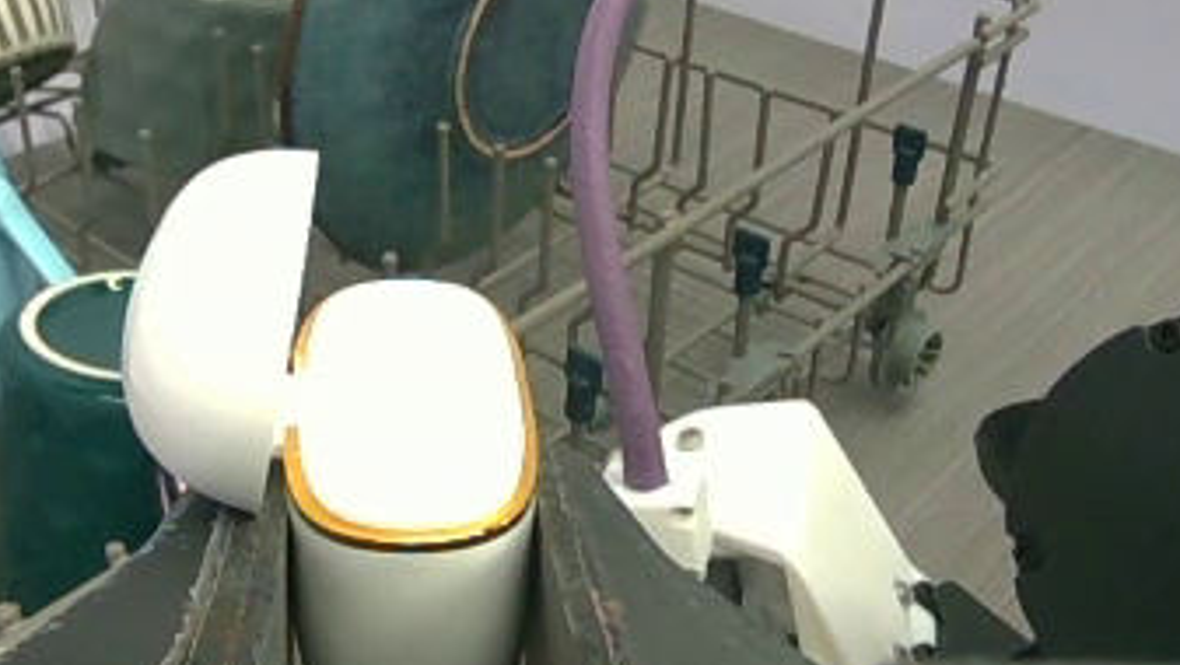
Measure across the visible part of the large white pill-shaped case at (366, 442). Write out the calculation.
True span: about 5.5 cm
Endpoints: (190, 184), (518, 664)
Span in pixels = sqrt((518 - 190)^2 + (664 - 184)^2) = 581 px
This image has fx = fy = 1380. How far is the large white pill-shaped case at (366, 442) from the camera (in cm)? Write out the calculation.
Distance from the camera = focal length * true span / span in pixels = 1380 * 5.5 / 581 = 13.1 cm
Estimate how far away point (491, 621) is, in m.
0.119
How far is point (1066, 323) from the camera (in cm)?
60.6
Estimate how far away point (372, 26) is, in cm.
46.4
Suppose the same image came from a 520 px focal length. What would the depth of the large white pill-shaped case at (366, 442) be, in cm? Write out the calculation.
Distance from the camera = focal length * true span / span in pixels = 520 * 5.5 / 581 = 4.9 cm
